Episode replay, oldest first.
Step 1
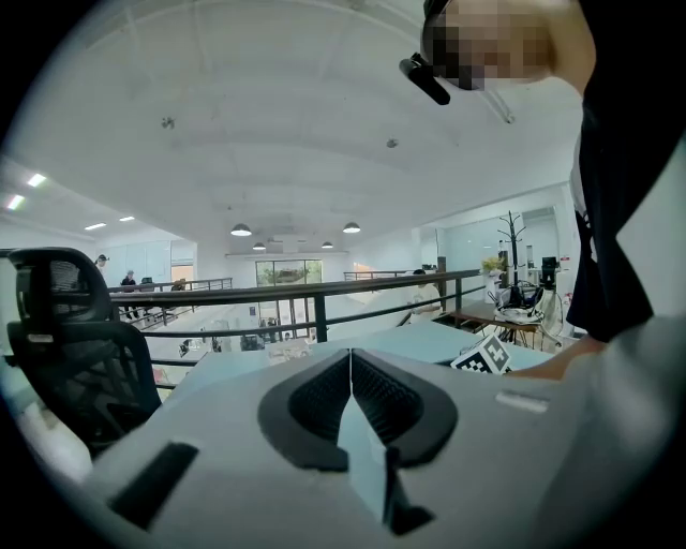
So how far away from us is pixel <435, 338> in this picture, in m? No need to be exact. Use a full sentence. In this image, the depth of pixel <435, 338> is roughly 0.7 metres.
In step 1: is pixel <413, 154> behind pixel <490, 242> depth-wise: nope
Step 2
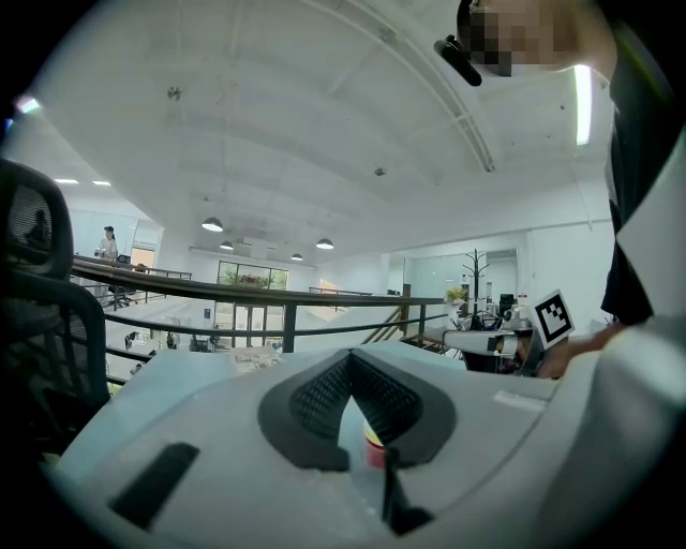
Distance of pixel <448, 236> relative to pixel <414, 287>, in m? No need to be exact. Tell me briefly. The distance of pixel <414, 287> from pixel <448, 236> is about 2.8 metres.
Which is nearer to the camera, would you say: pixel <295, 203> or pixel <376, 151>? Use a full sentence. Checking pixel <295, 203> against pixel <376, 151>, the one with less depth is pixel <376, 151>.
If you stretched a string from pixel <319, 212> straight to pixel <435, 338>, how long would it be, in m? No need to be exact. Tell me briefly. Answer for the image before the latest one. Pixel <319, 212> and pixel <435, 338> sit about 6.2 metres from each other.
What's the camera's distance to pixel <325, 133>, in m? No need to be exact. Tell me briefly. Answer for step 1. Looking through the camera, pixel <325, 133> is about 2.5 metres away.
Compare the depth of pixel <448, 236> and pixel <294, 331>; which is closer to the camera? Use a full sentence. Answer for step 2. Between pixel <448, 236> and pixel <294, 331>, the one more in the foreground is pixel <294, 331>.
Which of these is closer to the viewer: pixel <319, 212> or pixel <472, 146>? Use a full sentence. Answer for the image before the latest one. The nearer to the camera, of pixel <319, 212> and pixel <472, 146>, is pixel <472, 146>.
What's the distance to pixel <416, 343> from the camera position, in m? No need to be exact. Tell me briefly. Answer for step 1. From the lens, pixel <416, 343> is about 0.7 metres away.
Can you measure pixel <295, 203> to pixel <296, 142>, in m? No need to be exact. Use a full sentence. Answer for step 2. The vector from pixel <295, 203> to pixel <296, 142> has a length of 2.2 metres.
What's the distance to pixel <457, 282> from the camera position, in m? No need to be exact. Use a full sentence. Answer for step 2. As far as I can tell, pixel <457, 282> is 4.3 metres from the camera.
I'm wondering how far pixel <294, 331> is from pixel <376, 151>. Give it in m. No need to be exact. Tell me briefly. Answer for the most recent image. The Euclidean distance from pixel <376, 151> to pixel <294, 331> measures 3.3 metres.
